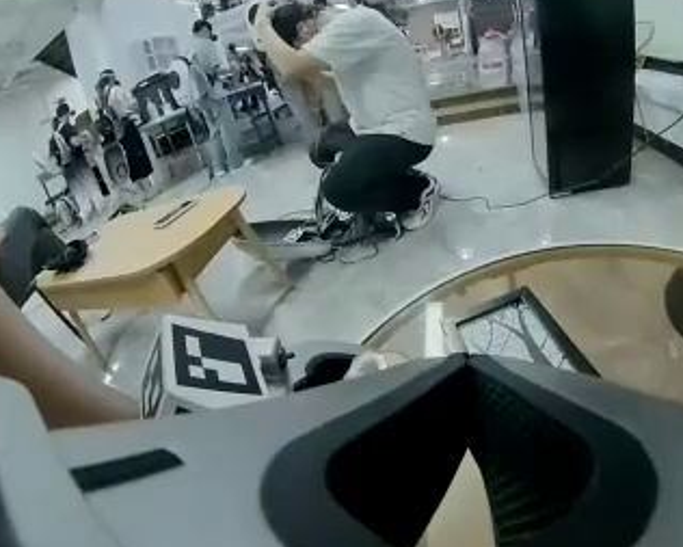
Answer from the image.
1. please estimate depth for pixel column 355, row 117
130.4 centimetres
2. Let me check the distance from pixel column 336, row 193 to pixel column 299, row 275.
43.9 centimetres
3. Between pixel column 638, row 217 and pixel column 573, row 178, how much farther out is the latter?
22.8 centimetres
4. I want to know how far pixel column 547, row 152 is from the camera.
113.2 centimetres
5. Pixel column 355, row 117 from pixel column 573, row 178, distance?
101.8 centimetres
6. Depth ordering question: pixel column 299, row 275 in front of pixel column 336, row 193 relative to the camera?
no
